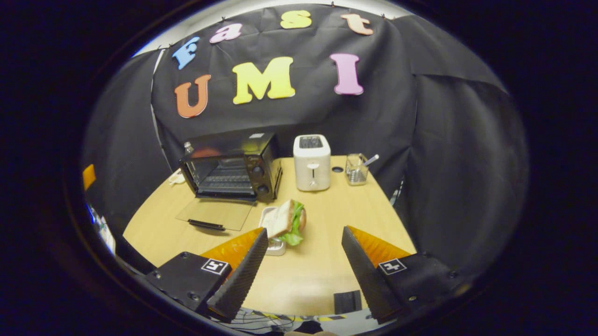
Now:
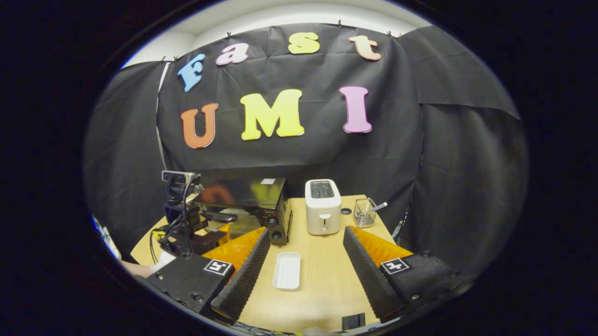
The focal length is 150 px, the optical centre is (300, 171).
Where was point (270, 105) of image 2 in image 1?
[261, 71]
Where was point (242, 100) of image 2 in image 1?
[234, 69]
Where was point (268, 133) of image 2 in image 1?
[259, 96]
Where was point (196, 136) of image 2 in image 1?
[189, 106]
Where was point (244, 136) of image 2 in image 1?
[235, 100]
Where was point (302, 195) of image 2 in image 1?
[292, 153]
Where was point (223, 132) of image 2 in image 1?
[215, 99]
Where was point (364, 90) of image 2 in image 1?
[355, 58]
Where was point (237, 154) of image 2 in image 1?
[228, 118]
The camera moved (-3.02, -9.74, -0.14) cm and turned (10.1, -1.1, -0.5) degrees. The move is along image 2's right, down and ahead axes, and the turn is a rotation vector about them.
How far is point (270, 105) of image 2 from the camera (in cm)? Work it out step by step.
Match in image 1: (261, 71)
Lens distortion: too large to triangulate
Depth by eye: about 71.9 cm
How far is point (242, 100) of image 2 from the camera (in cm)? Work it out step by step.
Match in image 1: (234, 69)
Lens distortion: too large to triangulate
Depth by eye: about 70.5 cm
